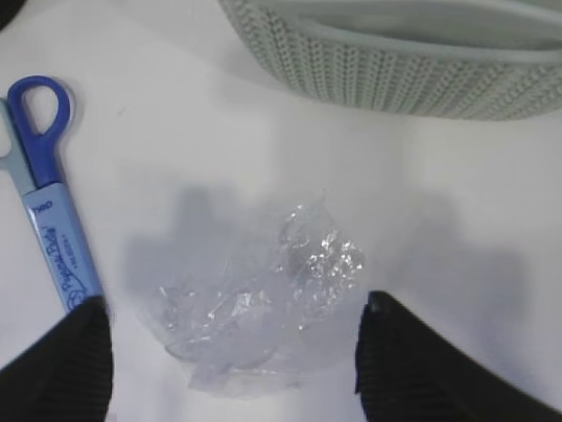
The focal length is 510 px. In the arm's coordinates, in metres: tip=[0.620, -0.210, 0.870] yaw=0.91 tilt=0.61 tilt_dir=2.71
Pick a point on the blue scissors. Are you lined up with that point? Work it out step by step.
Blue scissors: pixel (30, 162)
Spot straight below the gripper: (262, 298)
Gap right in the picture ≈ -0.101 m
Gap up in the picture ≈ 0.060 m
Picture right, in the arm's axes = (cos(yaw), sin(yaw)) = (cos(0.91), sin(0.91)) = (0.614, 0.790)
Picture up, in the arm's axes = (-sin(yaw), cos(yaw)) = (-0.790, 0.614)
Move = gap right × picture right + gap up × picture up = -0.101 × (0.614, 0.790) + 0.060 × (-0.790, 0.614) = (-0.109, -0.043) m
New position = tip + move = (0.620, -0.210) + (-0.109, -0.043) = (0.511, -0.253) m
Length of the move = √((-0.109)² + (-0.043)²) = 0.117 m
Lined up (within 0.02 m)? 0.117 ≥ 0.02, so no
